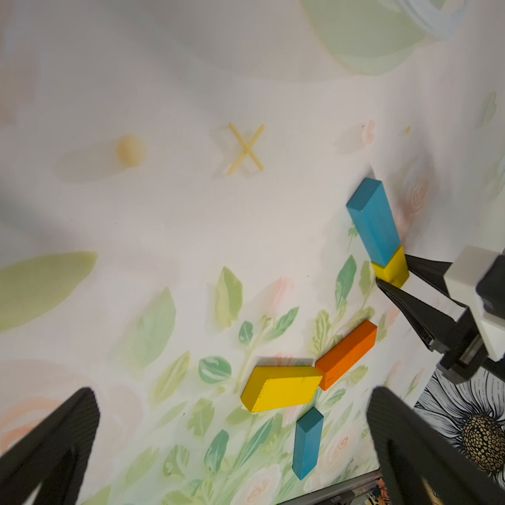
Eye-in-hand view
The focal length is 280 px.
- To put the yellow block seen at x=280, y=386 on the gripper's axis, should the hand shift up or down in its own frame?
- Go down.
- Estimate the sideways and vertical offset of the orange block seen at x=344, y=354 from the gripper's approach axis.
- Move the gripper 109 mm to the right and 135 mm down.
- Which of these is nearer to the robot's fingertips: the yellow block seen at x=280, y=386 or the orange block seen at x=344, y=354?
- It's the yellow block that's closer.
